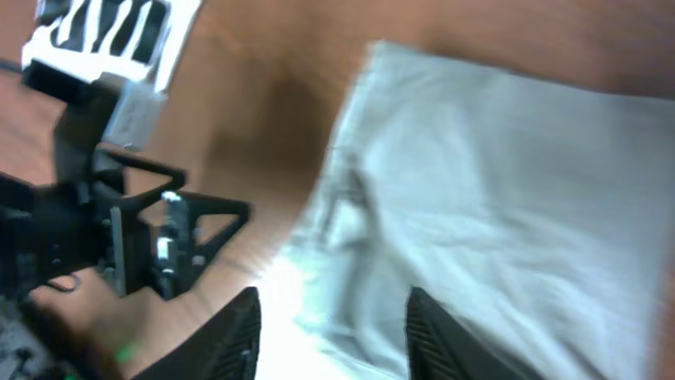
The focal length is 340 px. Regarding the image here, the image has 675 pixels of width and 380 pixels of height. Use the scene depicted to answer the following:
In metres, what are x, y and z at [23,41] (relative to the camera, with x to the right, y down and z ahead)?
(-0.422, -0.200, 0.462)

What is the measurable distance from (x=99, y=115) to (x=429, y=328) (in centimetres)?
21.8

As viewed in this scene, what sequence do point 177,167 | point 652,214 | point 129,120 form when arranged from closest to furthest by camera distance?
point 129,120 < point 652,214 < point 177,167

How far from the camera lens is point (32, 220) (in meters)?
0.193

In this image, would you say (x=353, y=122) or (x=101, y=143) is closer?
(x=101, y=143)

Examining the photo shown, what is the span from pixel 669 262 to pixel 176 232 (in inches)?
14.62

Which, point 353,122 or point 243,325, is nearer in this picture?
point 243,325

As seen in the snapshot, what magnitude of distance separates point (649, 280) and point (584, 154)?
11.1 centimetres

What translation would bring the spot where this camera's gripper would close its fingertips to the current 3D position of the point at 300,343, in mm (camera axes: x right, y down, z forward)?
(-33, 115, 236)

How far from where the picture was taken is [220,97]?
15.03 inches

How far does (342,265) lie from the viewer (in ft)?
1.083

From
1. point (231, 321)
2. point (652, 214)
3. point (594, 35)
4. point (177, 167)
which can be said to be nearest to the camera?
point (231, 321)

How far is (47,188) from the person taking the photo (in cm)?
21.8

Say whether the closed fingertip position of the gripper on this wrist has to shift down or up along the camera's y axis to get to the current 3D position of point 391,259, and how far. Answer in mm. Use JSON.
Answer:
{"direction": "down", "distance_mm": 31}

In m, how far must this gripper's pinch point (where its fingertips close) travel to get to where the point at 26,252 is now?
0.194

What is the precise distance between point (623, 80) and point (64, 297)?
62.0cm

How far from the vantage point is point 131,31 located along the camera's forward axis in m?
0.407

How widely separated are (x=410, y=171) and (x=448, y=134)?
0.049m

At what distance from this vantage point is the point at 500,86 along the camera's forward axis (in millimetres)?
316

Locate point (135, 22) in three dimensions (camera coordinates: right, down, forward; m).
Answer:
(-0.239, -0.199, 0.407)

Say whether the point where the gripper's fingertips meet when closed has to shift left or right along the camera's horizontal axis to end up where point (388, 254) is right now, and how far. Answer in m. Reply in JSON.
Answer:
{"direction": "right", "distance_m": 0.051}

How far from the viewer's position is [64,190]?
220mm

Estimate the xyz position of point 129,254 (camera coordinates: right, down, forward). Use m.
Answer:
(-0.125, 0.040, 0.207)

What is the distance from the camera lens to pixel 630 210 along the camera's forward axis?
0.281 metres

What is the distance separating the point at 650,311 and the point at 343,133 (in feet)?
0.972

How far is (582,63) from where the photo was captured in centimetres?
30.2

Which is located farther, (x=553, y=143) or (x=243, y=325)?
(x=553, y=143)
